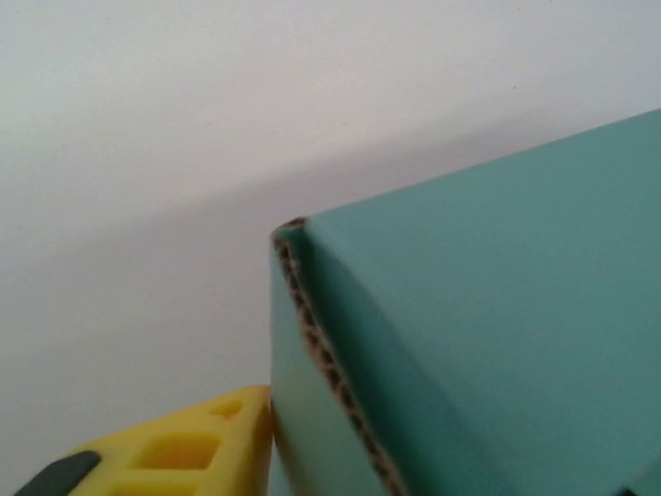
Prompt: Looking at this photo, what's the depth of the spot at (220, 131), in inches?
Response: ~7.4 inches

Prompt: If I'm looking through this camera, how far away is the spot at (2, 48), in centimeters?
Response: ~18.8 centimeters

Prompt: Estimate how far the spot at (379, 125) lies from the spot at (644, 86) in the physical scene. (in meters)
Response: ~0.179 meters

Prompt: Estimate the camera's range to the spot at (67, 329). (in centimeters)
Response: ~13.6 centimeters

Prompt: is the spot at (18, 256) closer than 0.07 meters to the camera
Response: nope

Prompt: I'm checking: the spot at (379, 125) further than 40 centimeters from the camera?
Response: nope

